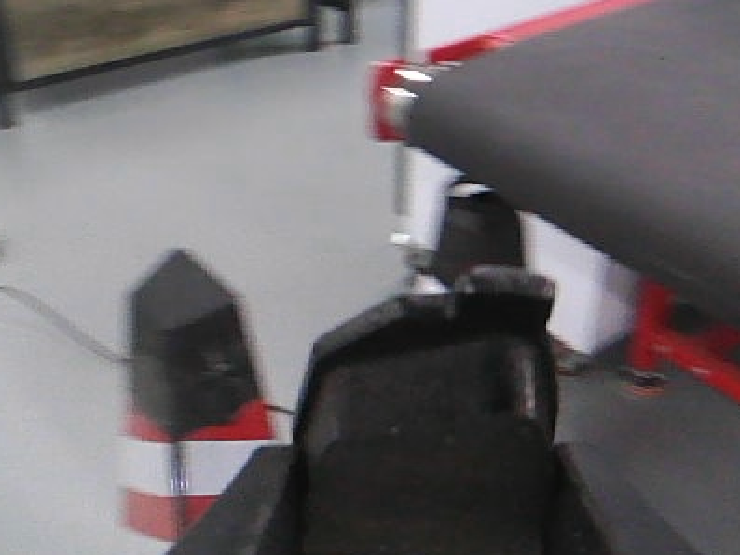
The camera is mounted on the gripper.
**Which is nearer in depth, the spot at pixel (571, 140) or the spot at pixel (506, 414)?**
the spot at pixel (506, 414)

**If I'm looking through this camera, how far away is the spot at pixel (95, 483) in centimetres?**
168.3 centimetres

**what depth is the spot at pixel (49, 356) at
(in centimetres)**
200.0 centimetres

